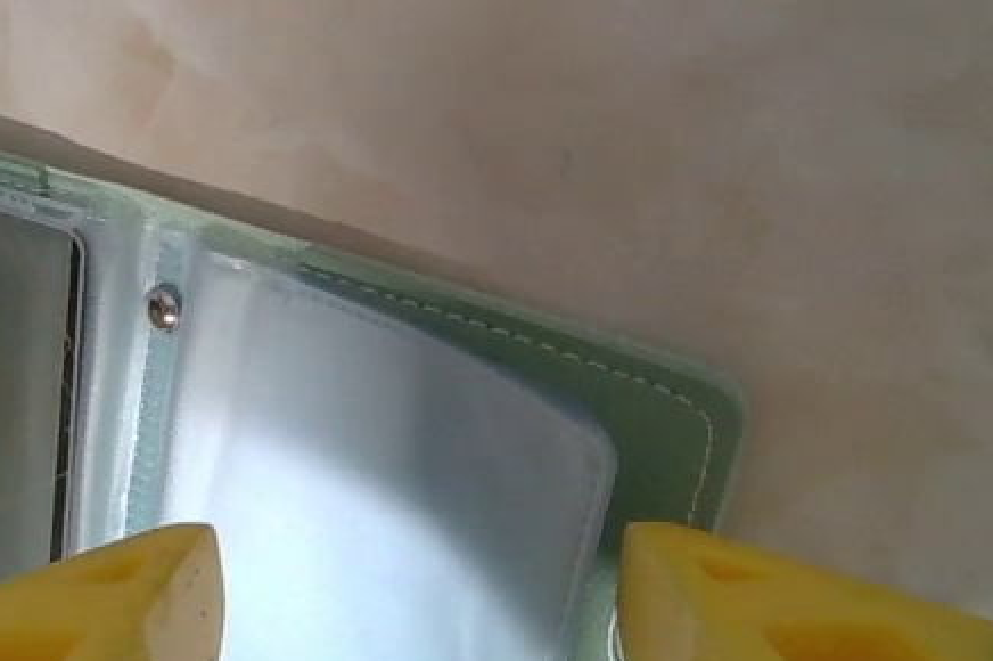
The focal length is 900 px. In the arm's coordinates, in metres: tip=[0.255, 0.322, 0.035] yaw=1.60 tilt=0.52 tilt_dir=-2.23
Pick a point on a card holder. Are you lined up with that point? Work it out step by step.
Card holder: pixel (203, 304)
Where the gripper would land: (481, 498)
Offset right in the picture ≈ -0.040 m
Offset up in the picture ≈ 0.021 m
Picture right, in the arm's axes = (cos(yaw), sin(yaw)) = (cos(1.60), sin(1.60)) = (-0.029, 1.000)
Picture up, in the arm's axes = (-sin(yaw), cos(yaw)) = (-1.000, -0.029)
Move = offset right × picture right + offset up × picture up = -0.040 × (-0.029, 1.000) + 0.021 × (-1.000, -0.029) = (-0.020, -0.041) m
Target = tip + move = (0.255, 0.322) + (-0.020, -0.041) = (0.235, 0.281) m
Distance to move = √((-0.020)² + (-0.041)²) = 0.046 m
Lined up (within 0.02 m)? 0.046 ≥ 0.02, so no
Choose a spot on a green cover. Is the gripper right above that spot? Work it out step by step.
Green cover: pixel (670, 413)
Where the gripper would land: (481, 498)
Offset right in the picture ≈ 0.021 m
Offset up in the picture ≈ 0.012 m
Picture right, in the arm's axes = (cos(yaw), sin(yaw)) = (cos(1.60), sin(1.60)) = (-0.029, 1.000)
Picture up, in the arm's axes = (-sin(yaw), cos(yaw)) = (-1.000, -0.029)
Move = offset right × picture right + offset up × picture up = 0.021 × (-0.029, 1.000) + 0.012 × (-1.000, -0.029) = (-0.013, 0.021) m
Target = tip + move = (0.255, 0.322) + (-0.013, 0.021) = (0.242, 0.343) m
Distance to move = √((-0.013)² + 0.021²) = 0.025 m
Lined up (within 0.02 m)? 0.025 ≥ 0.02, so no
